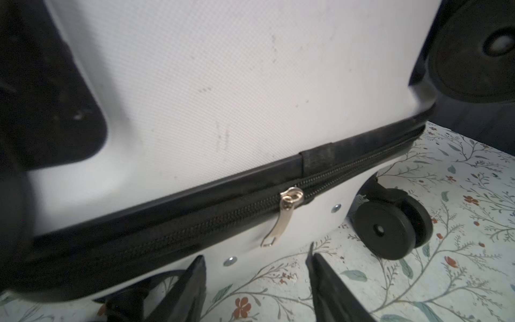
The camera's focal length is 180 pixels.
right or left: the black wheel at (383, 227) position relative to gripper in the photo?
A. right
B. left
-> A. right
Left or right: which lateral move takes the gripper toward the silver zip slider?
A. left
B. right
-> B. right
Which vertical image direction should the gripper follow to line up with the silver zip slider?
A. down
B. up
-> B. up
